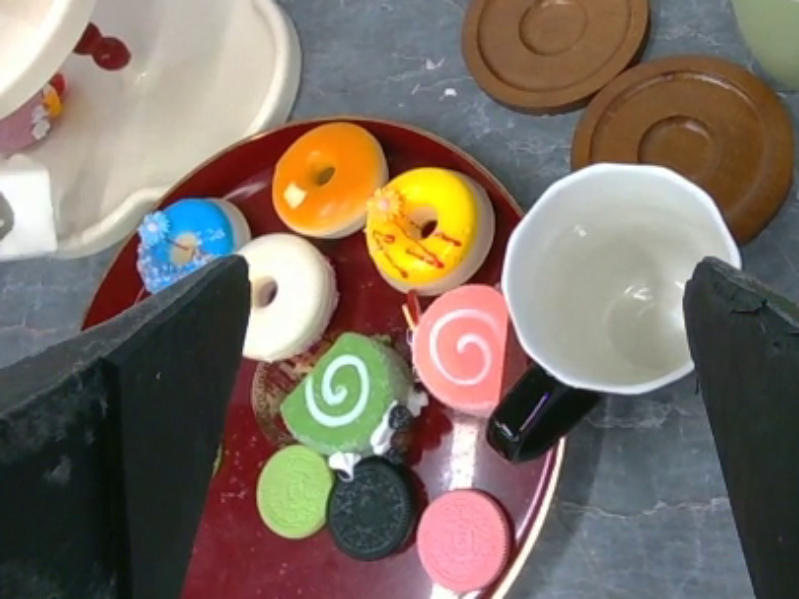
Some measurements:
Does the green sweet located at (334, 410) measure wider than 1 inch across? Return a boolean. True
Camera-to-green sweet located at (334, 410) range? 14.6 inches
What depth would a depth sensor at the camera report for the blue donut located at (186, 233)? 17.6 inches
